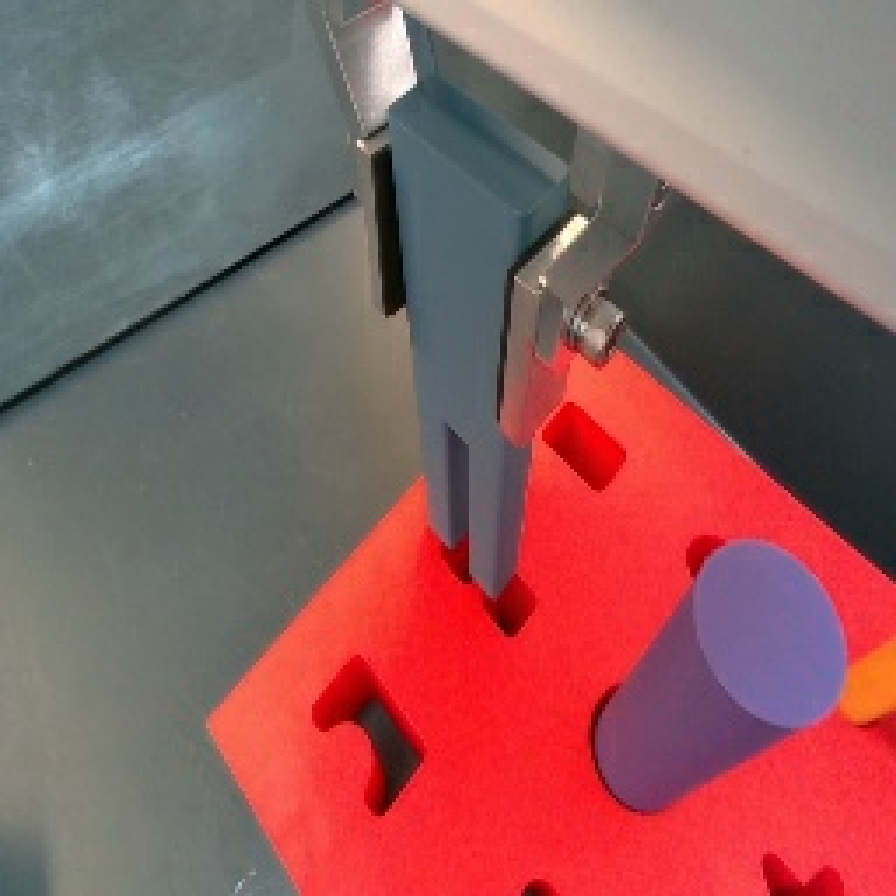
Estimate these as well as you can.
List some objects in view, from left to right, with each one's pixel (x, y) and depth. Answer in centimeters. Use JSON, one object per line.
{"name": "red foam board", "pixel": [628, 491], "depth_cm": 24.9}
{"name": "purple cylinder", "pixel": [754, 656], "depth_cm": 11.8}
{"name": "orange peg", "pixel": [869, 694], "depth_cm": 19.5}

